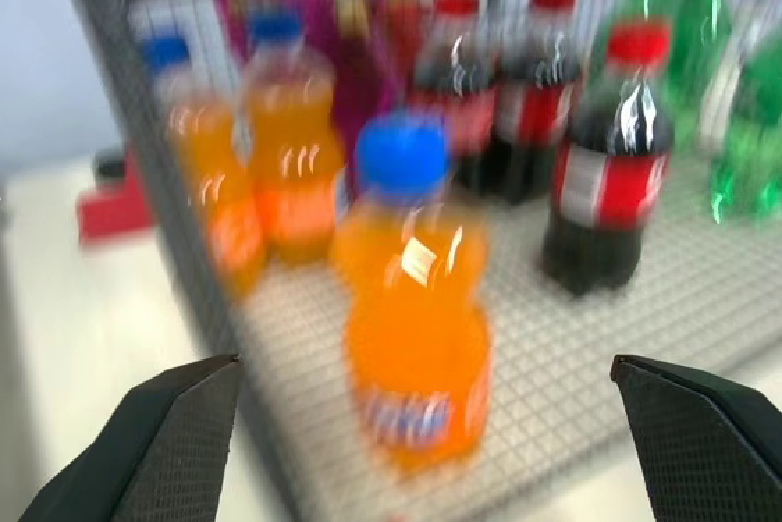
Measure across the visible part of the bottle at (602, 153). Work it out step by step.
Actual size ≈ 5.5 cm
Opposite edges: (563, 142), (664, 171)
Size in the image = √((664 − 563)² + (171 − 142)²) = 105 px
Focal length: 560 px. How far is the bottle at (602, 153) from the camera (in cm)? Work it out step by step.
Distance = focal length × actual size ÷ size in the image = 560 × 5.5 ÷ 105 = 29.3 cm
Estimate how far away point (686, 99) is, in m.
0.430
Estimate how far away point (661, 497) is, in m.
0.087
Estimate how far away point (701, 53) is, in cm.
40.4
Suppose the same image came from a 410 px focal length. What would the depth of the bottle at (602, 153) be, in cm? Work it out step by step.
Distance = focal length × actual size ÷ size in the image = 410 × 5.5 ÷ 105 = 21.5 cm
